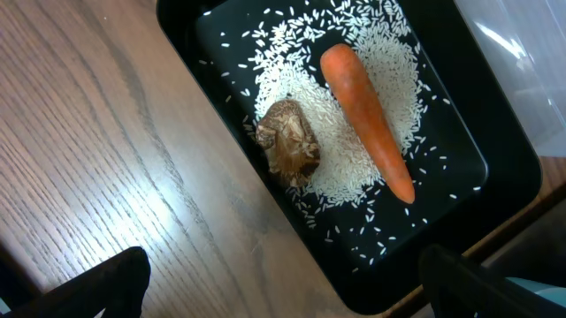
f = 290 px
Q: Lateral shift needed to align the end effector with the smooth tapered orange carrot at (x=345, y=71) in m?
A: 0.044 right
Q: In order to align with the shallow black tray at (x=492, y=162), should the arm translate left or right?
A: right
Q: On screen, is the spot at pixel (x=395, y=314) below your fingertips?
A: yes
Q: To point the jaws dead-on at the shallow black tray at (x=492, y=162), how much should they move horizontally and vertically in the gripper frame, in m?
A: 0.184 right; 0.042 down
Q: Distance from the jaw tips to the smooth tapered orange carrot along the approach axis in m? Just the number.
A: 0.145
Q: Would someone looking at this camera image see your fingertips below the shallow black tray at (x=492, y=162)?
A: yes
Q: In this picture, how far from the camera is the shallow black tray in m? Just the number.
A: 0.253
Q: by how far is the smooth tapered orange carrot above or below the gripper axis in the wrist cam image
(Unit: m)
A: 0.037 up
